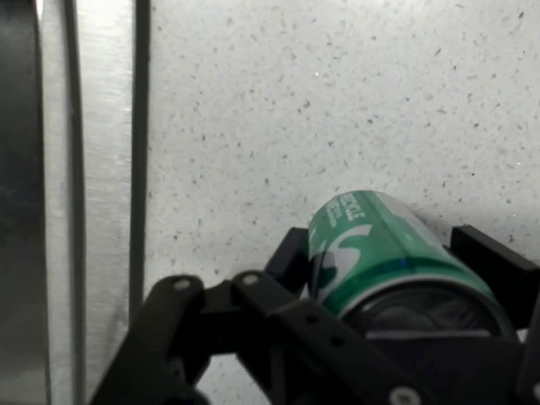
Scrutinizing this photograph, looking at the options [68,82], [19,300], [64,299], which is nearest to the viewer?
[68,82]

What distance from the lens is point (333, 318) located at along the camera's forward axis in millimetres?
94

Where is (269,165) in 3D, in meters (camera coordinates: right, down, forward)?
(0.000, -0.018, 0.202)

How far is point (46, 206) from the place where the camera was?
0.207 metres

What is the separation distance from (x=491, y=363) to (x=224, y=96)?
0.155 m

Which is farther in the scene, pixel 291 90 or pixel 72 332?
pixel 72 332

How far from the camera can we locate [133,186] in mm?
203

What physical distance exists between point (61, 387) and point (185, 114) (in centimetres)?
15.8

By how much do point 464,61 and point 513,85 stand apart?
1.06 inches

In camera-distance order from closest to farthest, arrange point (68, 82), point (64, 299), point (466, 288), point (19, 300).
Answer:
point (466, 288) → point (68, 82) → point (64, 299) → point (19, 300)

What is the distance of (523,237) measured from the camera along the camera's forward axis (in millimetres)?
204

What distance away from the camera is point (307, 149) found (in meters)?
0.200

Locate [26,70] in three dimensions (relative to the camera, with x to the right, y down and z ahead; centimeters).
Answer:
(-17.8, -9.8, 31.9)

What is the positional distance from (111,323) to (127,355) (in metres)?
0.136

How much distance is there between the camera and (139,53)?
0.625 ft

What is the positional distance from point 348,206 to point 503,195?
0.291 feet

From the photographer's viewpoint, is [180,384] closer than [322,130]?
Yes

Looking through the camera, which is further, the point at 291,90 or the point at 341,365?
the point at 291,90

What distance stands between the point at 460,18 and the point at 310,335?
16.5 centimetres

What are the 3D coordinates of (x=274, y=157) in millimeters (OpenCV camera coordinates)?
(2, -22, 201)

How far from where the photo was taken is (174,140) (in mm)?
202

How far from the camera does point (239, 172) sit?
0.204 m

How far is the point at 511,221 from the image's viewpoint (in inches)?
7.97
